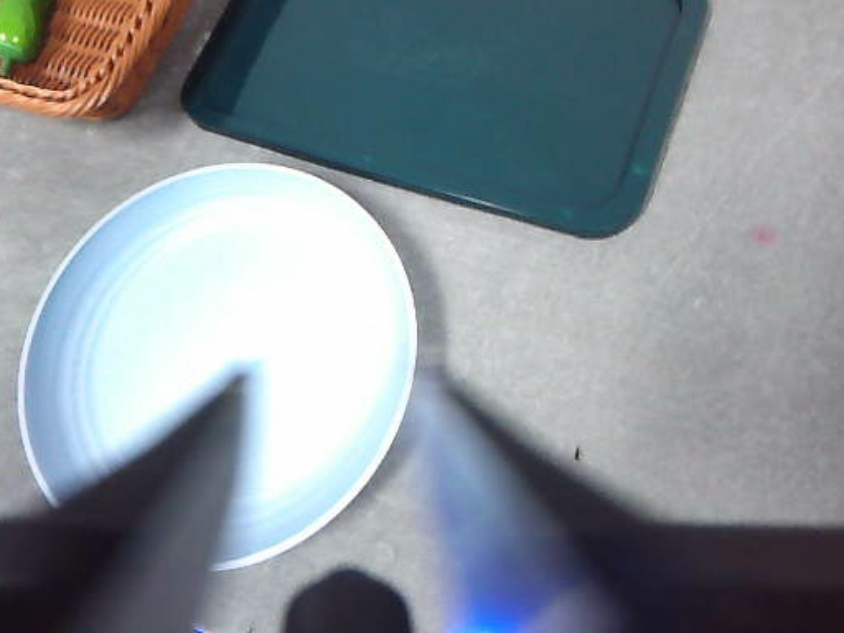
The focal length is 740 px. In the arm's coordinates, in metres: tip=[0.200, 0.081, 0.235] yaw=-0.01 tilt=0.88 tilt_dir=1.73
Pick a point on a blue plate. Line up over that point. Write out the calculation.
Blue plate: pixel (193, 289)
Spot straight below the gripper: (435, 551)
Offset right in the picture ≈ -0.120 m
Offset up in the picture ≈ 0.129 m
Picture right, in the arm's axes = (cos(yaw), sin(yaw)) = (cos(-0.01), sin(-0.01)) = (1.000, -0.010)
Picture up, in the arm's axes = (-sin(yaw), cos(yaw)) = (0.010, 1.000)
Move = offset right · picture right + offset up · picture up = -0.120 · (1.000, -0.010) + 0.129 · (0.010, 1.000) = (-0.119, 0.130) m
New position = tip + move = (0.200, 0.081) + (-0.119, 0.130) = (0.081, 0.211) m
Distance to move = √((-0.119)² + 0.130²) = 0.176 m
Lined up already (within 0.02 m)? 0.176 ≥ 0.02, so no
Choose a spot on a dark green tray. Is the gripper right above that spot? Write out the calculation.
Dark green tray: pixel (455, 65)
Spot straight below the gripper: (435, 551)
Offset right in the picture ≈ 0.026 m
Offset up in the picture ≈ 0.247 m
Picture right, in the arm's axes = (cos(yaw), sin(yaw)) = (cos(-0.01), sin(-0.01)) = (1.000, -0.010)
Picture up, in the arm's axes = (-sin(yaw), cos(yaw)) = (0.010, 1.000)
Move = offset right · picture right + offset up · picture up = 0.026 · (1.000, -0.010) + 0.247 · (0.010, 1.000) = (0.028, 0.247) m
New position = tip + move = (0.200, 0.081) + (0.028, 0.247) = (0.228, 0.328) m
Distance to move = √(0.028² + 0.247²) = 0.249 m
Lined up (within 0.02 m)? 0.249 ≥ 0.02, so no
